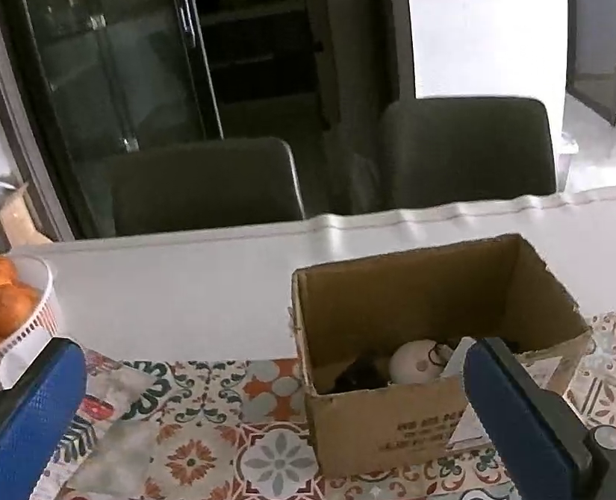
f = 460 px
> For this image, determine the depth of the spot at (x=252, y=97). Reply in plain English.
In this image, the depth of the spot at (x=252, y=97) is roughly 332.3 centimeters.
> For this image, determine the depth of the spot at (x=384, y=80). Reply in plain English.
In this image, the depth of the spot at (x=384, y=80) is roughly 163.2 centimeters.
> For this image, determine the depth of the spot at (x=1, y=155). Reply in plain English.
In this image, the depth of the spot at (x=1, y=155) is roughly 157.3 centimeters.
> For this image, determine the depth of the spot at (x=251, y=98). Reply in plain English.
In this image, the depth of the spot at (x=251, y=98) is roughly 332.5 centimeters.
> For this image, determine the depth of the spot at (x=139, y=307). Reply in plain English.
In this image, the depth of the spot at (x=139, y=307) is roughly 64.6 centimeters.
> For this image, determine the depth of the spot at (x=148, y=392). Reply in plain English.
In this image, the depth of the spot at (x=148, y=392) is roughly 51.5 centimeters.
